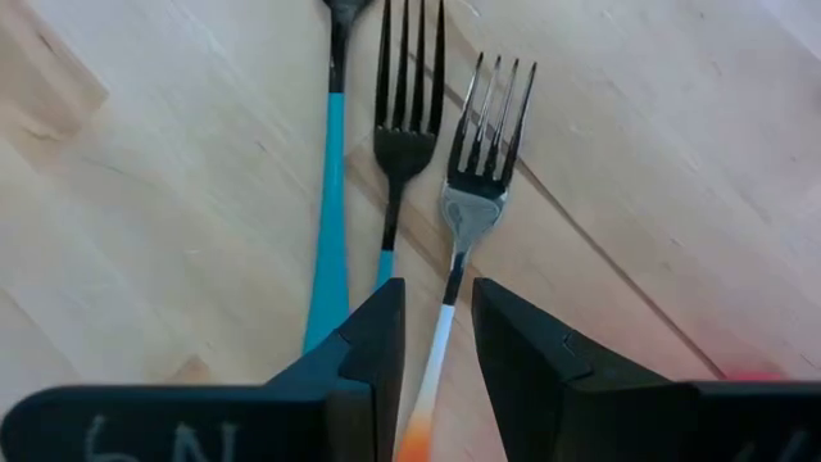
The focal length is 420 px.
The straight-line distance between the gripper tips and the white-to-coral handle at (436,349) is 5 centimetres.
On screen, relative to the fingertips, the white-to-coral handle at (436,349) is lower.
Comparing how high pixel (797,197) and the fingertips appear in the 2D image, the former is higher.
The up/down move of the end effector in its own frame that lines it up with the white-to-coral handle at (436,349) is 4 centimetres down.
